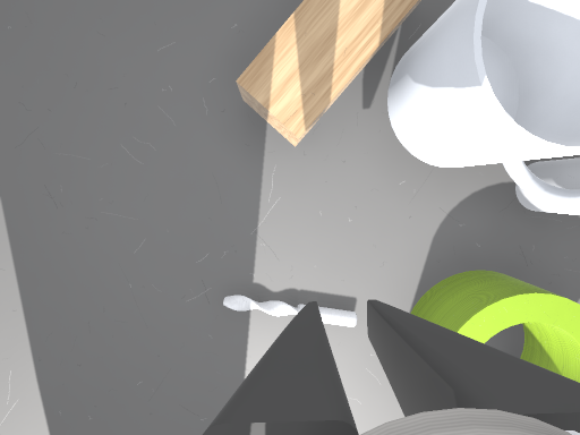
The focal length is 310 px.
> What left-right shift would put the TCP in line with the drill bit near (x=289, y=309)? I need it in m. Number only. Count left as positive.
0.024
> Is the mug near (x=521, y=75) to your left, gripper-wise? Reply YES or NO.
NO
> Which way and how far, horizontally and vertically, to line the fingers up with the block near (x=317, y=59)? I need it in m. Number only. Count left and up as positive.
[0.008, 0.128]
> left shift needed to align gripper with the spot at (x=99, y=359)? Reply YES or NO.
YES
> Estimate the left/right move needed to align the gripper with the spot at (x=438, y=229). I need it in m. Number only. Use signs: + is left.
-0.082
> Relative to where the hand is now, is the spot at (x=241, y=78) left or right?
left
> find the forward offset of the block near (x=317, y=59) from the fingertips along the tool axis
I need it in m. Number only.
0.039
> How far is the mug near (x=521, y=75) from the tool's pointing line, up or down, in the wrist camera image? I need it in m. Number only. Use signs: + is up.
0.133
